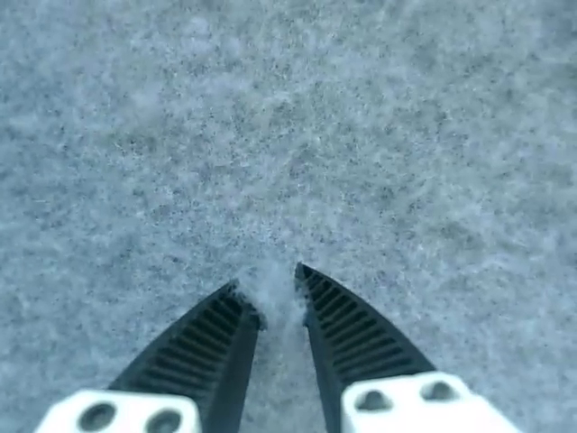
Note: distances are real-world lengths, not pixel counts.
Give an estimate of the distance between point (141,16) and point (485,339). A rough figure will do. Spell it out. One hundred fifty-five millimetres
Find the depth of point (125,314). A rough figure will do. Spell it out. One hundred thirty-two millimetres
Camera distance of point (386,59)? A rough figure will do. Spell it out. One hundred thirty-five millimetres
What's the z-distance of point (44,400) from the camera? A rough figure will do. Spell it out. One hundred thirty-one millimetres
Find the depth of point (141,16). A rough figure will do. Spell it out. One hundred forty millimetres
